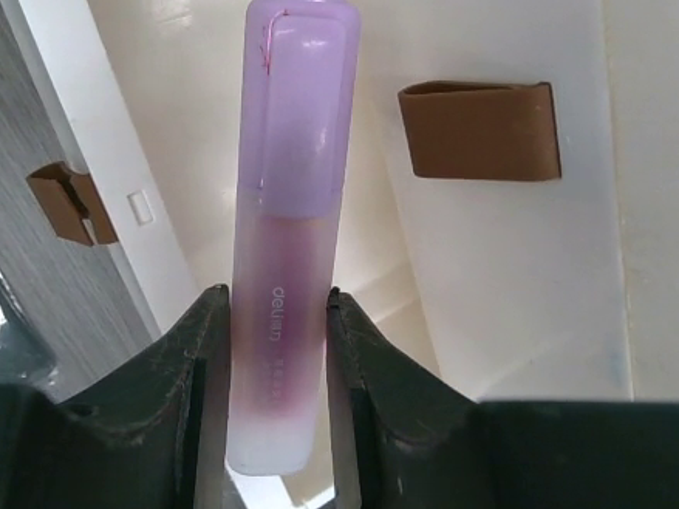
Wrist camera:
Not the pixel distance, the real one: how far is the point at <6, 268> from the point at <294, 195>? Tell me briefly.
20.8 cm or so.
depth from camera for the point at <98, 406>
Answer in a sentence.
That's 7.4 cm.
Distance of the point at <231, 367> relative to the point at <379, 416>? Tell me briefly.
Roughly 7.1 cm in a straight line.
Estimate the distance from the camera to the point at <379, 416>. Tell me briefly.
Roughly 7.1 cm from the viewpoint.
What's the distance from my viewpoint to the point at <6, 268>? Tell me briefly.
Close to 27.2 cm.
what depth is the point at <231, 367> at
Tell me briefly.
Around 13.5 cm.
